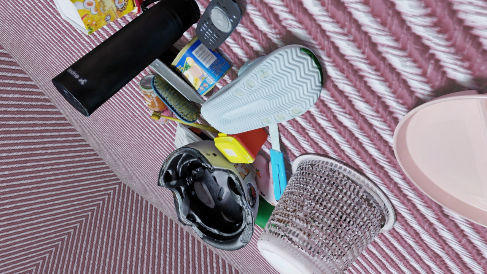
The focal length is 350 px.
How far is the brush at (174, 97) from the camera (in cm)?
83.8
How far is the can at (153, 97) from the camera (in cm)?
92.0
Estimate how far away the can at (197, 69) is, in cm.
64.0
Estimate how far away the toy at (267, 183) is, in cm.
83.7
